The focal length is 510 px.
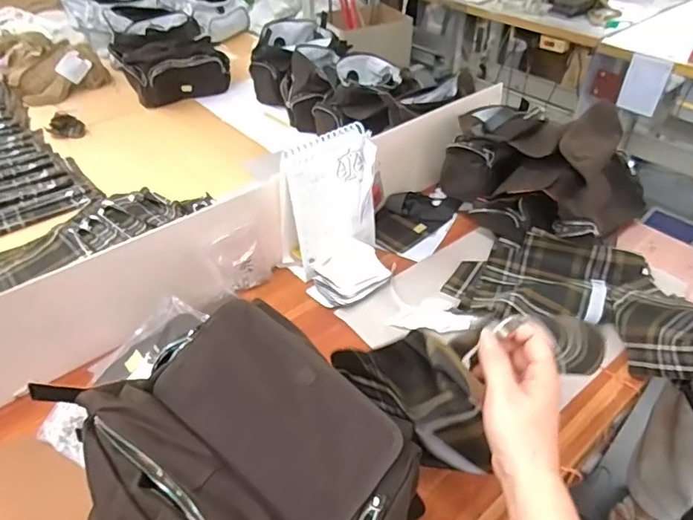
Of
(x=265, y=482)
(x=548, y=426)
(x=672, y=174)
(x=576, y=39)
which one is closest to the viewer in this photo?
(x=548, y=426)

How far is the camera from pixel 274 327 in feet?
1.702

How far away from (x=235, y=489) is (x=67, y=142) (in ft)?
4.067

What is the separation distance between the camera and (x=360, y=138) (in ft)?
2.925

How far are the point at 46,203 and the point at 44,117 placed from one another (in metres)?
0.503

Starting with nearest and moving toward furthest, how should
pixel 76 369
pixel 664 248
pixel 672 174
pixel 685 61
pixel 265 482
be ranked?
pixel 265 482 → pixel 76 369 → pixel 664 248 → pixel 685 61 → pixel 672 174

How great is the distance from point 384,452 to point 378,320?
0.421m

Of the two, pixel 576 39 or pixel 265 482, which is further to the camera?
pixel 576 39

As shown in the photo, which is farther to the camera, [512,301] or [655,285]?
[655,285]

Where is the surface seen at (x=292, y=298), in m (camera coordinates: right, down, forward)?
(-0.096, 0.068, 0.917)

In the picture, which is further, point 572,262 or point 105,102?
point 105,102

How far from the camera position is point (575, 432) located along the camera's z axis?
716mm

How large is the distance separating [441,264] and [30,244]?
2.628ft

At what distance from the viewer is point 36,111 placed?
1.493 metres

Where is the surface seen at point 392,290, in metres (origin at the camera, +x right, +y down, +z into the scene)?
(0.082, 0.056, 0.924)

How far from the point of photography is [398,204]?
3.566 feet

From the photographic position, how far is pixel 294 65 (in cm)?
137.9

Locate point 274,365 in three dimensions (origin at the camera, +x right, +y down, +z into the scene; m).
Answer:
(-0.070, 0.102, 0.500)

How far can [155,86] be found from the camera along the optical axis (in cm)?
144.9

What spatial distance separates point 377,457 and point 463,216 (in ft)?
2.358

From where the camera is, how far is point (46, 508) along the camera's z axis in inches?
26.60

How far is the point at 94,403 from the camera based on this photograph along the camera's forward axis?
50.1 centimetres

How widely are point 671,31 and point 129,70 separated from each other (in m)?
1.793
